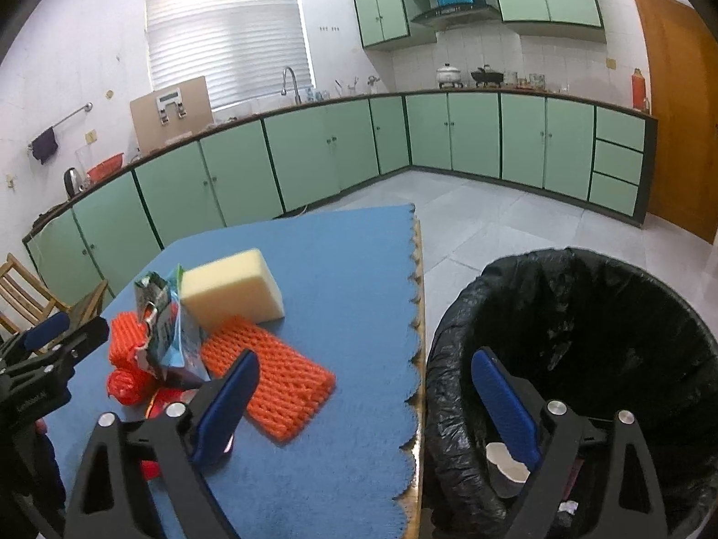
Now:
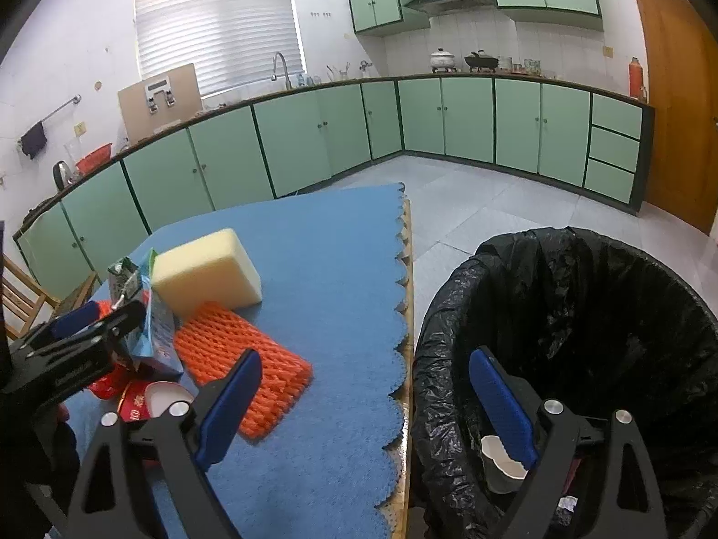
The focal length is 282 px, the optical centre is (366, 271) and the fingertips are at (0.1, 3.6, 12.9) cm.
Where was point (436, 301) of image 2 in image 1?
[446, 318]
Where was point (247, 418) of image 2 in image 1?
[277, 422]
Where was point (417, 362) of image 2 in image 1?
[429, 372]
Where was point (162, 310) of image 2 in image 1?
[190, 324]
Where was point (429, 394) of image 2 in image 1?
[440, 399]
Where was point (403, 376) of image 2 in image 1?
[416, 385]
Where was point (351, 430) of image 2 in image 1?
[371, 434]
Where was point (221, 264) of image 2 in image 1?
[248, 282]
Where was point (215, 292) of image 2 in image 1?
[241, 308]
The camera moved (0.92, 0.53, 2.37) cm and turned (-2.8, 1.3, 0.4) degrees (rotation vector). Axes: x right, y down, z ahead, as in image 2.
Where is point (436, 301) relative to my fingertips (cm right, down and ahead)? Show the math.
Same point in image 1: (446, 318)
Lens distortion: small
Without the rotation = (446, 318) rotated by (2.8, -1.3, -0.4) degrees = (439, 303)
Disparity in x = 439 - 436 = 3 px, too small to triangulate
Depth by eye ~ 21.1 cm
Right of the camera ~ 5.4 cm
Down from the camera ~ 2.3 cm
From the fingertips = (right, down, depth) - fingertips = (5.4, 2.3, 21.1) - (0.1, 3.6, 12.9) = (5.3, -1.3, 8.2) cm
Between the fingers? no
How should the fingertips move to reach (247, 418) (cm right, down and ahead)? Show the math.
Same point in image 1: (277, 422)
Lens distortion: too large to triangulate
Depth by eye ~ 15.0 cm
Right of the camera ~ -7.5 cm
Down from the camera ~ 9.4 cm
From the fingertips = (right, down, depth) - fingertips = (-7.5, 9.4, 15.0) - (0.1, 3.6, 12.9) = (-7.6, 5.8, 2.1) cm
Between the fingers? no
